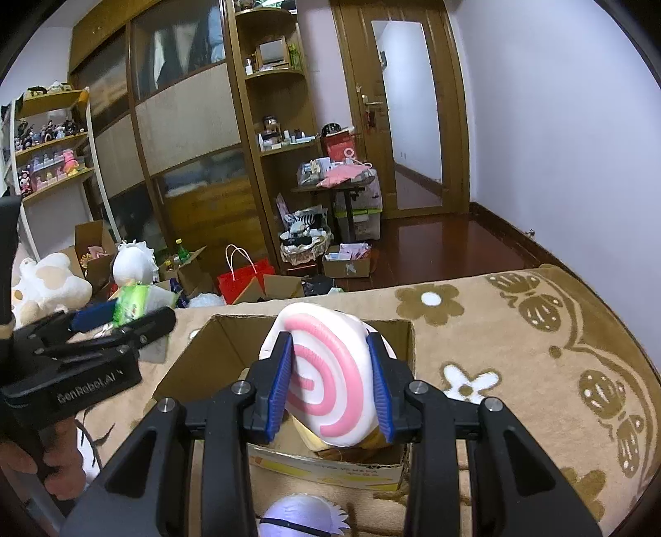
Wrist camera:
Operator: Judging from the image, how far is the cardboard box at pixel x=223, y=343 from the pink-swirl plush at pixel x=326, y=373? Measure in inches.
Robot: Around 10.2in
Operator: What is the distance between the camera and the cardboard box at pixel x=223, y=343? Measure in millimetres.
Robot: Around 314mm
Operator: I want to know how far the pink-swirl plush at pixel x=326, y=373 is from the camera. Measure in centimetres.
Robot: Around 10.4cm
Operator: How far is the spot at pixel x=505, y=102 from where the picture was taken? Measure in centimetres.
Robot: Around 105.5cm
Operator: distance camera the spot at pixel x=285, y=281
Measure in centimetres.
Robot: Around 91.7cm
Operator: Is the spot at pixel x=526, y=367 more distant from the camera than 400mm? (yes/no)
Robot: No
